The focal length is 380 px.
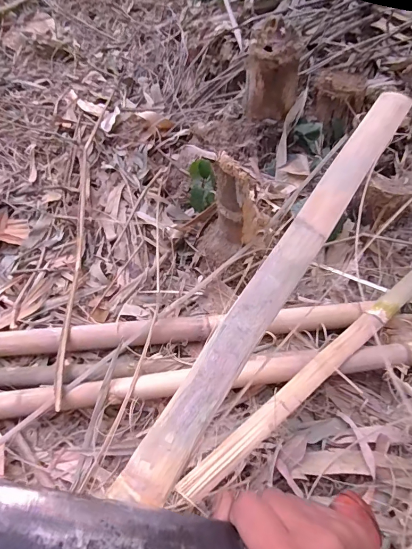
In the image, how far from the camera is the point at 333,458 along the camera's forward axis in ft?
1.853

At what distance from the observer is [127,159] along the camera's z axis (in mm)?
1167

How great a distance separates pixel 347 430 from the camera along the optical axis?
601 mm

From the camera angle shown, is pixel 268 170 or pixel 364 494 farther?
pixel 268 170

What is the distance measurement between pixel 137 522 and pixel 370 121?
1.242 feet

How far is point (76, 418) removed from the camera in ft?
2.220

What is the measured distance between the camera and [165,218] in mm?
1020

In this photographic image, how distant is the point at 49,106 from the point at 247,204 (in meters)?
1.020

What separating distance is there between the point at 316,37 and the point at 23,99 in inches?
40.83

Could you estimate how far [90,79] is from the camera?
1.439 m

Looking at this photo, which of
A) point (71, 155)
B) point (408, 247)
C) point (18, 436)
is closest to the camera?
point (18, 436)

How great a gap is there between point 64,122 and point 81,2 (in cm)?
119.4

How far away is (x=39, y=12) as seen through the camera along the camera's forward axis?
1.831 metres

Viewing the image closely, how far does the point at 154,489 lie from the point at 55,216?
92.6 centimetres

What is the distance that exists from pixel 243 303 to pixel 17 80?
5.429 ft

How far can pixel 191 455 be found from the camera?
0.226 m

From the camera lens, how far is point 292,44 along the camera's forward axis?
795 mm

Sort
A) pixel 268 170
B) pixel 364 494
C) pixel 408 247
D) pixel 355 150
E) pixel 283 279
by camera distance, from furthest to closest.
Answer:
pixel 268 170, pixel 408 247, pixel 364 494, pixel 355 150, pixel 283 279

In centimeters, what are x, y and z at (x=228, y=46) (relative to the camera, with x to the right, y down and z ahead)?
(7.4, -75.6, 125.4)

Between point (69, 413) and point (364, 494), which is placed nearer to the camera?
point (364, 494)

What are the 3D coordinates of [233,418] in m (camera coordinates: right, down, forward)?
(0.047, 0.249, 0.655)

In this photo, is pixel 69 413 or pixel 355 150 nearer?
pixel 355 150

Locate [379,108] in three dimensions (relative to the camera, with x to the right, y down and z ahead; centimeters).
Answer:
(17.3, -16.5, 37.7)
